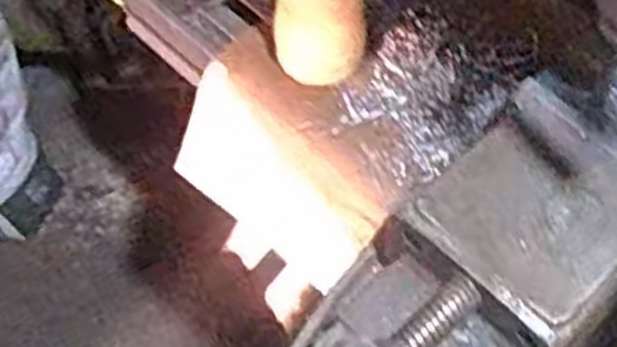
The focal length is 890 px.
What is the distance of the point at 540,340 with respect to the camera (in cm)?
55.3

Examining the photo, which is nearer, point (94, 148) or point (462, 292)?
point (462, 292)

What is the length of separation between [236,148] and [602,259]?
3.684 feet

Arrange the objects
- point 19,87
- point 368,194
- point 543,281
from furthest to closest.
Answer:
point 19,87 → point 368,194 → point 543,281

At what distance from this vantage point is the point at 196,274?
1.730 metres

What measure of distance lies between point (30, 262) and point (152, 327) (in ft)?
0.867

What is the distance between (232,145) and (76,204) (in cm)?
35.3

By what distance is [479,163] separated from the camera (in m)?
0.606

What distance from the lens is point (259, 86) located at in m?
0.803

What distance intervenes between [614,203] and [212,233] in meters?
1.223

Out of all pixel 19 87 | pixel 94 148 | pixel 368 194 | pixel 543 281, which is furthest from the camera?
pixel 94 148

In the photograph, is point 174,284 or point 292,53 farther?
point 174,284

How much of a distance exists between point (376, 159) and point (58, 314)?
1160mm

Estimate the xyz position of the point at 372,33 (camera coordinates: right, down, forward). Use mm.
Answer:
(58, -125, 789)

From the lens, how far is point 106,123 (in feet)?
5.977

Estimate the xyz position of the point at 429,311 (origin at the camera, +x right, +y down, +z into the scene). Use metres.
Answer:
(0.078, 0.088, 0.569)

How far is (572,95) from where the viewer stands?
63.2cm

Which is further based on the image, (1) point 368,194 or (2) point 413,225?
(1) point 368,194

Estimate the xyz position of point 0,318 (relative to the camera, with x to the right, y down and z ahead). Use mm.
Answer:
(-549, 259, 1741)

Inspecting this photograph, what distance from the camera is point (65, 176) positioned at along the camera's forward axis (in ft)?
6.102

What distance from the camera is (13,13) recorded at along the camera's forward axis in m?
1.613

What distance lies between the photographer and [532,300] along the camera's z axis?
1.804 feet

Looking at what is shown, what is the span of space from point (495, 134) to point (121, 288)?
125.0 centimetres
